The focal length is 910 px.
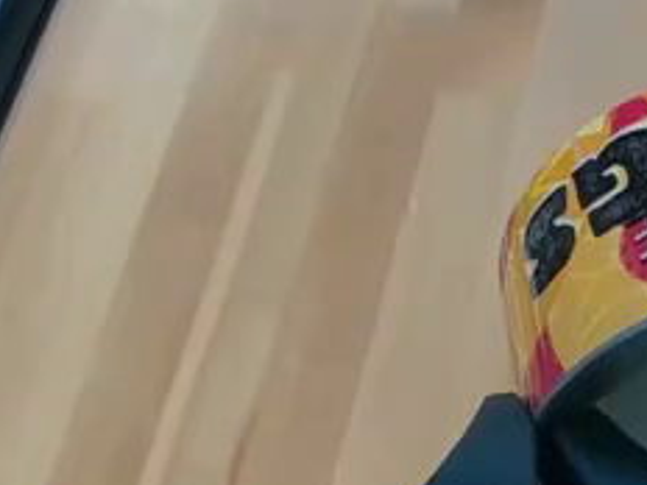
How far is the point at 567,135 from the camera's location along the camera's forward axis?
48.5cm

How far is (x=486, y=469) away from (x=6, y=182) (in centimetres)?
49.7

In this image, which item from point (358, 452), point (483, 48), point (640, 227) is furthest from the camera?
point (483, 48)

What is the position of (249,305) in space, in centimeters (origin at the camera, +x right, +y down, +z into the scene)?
(-3.7, 3.3, 48.4)

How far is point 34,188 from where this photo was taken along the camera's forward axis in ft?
1.745

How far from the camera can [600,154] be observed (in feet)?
0.367

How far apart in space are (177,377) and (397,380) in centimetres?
11.4

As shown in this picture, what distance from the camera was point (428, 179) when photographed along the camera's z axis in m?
0.490

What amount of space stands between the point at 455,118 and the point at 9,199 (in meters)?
0.253

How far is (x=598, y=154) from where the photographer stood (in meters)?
0.112

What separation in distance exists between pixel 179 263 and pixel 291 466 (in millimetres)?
127

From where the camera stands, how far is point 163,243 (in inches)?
19.92

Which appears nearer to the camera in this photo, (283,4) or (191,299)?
(191,299)

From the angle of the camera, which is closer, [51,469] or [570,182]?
[570,182]

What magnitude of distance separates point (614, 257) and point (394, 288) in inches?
14.73

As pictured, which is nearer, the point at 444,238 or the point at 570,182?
the point at 570,182

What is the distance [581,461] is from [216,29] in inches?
19.52

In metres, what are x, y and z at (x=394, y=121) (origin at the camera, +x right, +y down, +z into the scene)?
(0.041, -0.067, 0.507)

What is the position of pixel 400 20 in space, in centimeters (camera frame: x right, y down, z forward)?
(4.6, -12.9, 52.9)

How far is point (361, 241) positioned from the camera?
0.485 metres

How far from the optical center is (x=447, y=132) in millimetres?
498

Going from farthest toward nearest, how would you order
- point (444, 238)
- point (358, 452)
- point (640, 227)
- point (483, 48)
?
point (483, 48)
point (444, 238)
point (358, 452)
point (640, 227)

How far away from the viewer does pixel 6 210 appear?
20.86 inches
